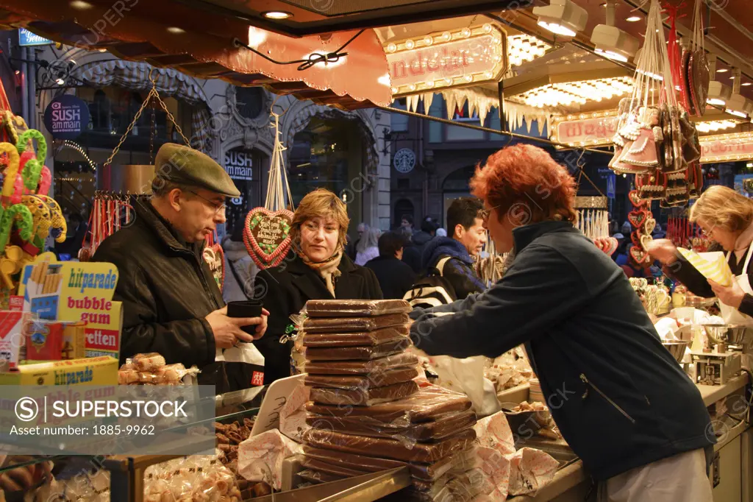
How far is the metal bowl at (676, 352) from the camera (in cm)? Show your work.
Edges: (662, 344), (688, 344)
Actual span ≈ 13.7 cm
Span in pixels = 688 − 662 = 26 px
Focal length ≈ 720 px
Depth = focal length × actual span / span in pixels = 720 × 13.7 / 26 = 379.4 cm
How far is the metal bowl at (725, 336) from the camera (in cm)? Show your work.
Edges: (704, 329), (752, 333)
Actual span ≈ 29.5 cm
Span in pixels = √((752 − 704)² + (333 − 329)²) = 48 px
Depth = focal length × actual span / span in pixels = 720 × 29.5 / 48 = 442.5 cm
